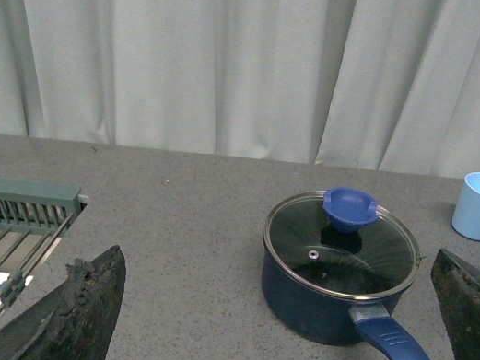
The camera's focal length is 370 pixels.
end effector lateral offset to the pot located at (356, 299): 10 cm right
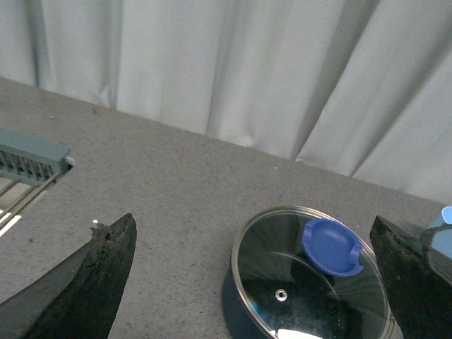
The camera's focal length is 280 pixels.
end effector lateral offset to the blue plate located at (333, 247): 9 cm right
